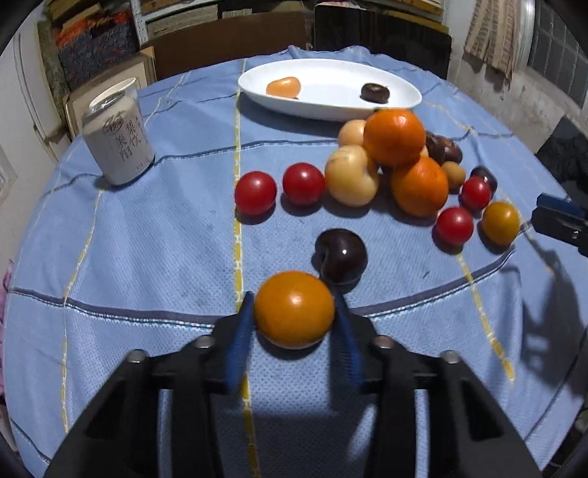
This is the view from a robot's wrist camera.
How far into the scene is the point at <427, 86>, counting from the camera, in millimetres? 352 millimetres
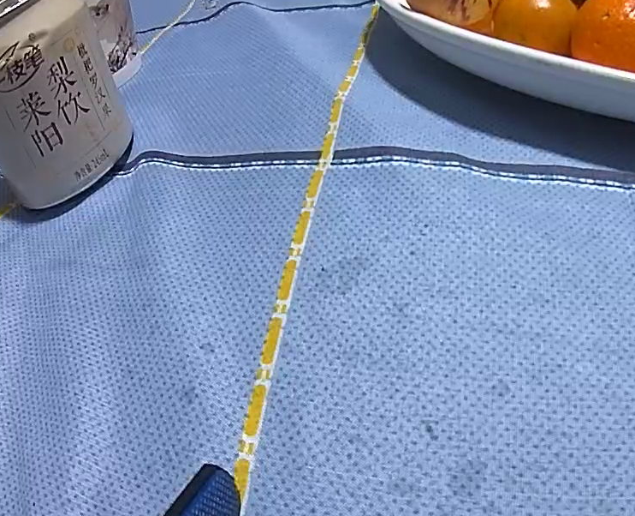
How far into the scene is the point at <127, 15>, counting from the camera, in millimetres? 277 millimetres
